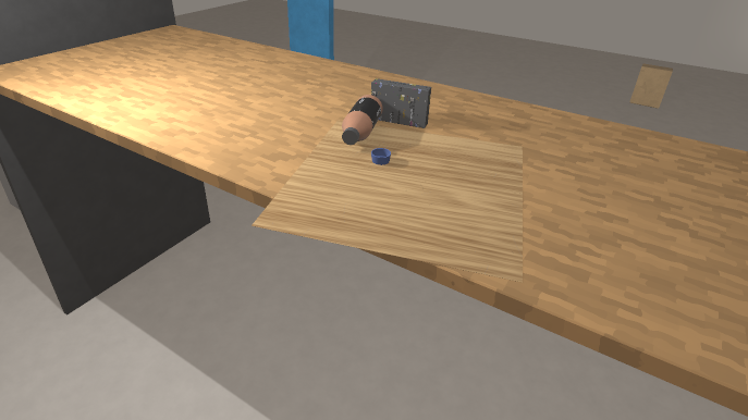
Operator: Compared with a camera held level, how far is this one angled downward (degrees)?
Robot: approx. 35 degrees
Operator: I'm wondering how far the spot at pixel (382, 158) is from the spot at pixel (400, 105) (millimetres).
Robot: approx. 183 mm
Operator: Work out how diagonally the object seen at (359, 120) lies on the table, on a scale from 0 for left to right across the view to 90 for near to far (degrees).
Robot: approx. 76 degrees
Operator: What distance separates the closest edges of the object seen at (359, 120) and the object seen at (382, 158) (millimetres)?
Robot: approx. 35 mm
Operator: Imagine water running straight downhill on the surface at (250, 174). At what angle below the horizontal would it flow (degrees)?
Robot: approx. 0 degrees
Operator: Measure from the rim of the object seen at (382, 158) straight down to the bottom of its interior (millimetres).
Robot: approx. 14 mm
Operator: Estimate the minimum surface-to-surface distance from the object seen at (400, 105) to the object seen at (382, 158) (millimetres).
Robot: approx. 146 mm
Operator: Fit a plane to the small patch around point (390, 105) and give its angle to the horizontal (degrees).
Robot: approx. 90 degrees
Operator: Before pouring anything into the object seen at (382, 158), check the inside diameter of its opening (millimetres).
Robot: approx. 32 mm
